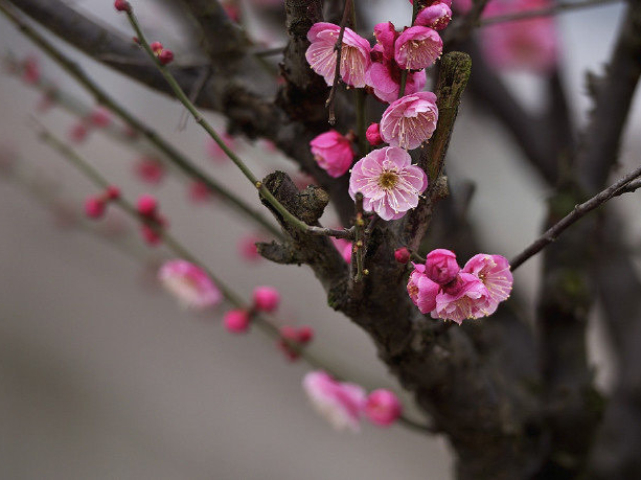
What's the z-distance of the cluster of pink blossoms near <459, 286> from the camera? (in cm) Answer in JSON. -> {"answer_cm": 29.6}
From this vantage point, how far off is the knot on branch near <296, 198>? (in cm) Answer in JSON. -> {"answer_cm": 30.8}
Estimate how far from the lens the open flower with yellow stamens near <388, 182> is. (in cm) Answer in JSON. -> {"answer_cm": 29.7}
